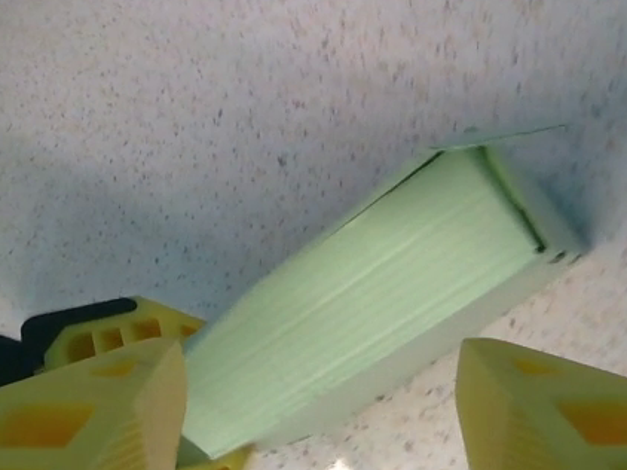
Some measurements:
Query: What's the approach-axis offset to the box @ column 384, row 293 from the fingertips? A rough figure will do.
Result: Around 7 centimetres to go.
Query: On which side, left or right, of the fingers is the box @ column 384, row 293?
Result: My answer: right.
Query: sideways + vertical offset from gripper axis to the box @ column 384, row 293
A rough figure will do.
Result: You'd move 2 centimetres right and 4 centimetres down.
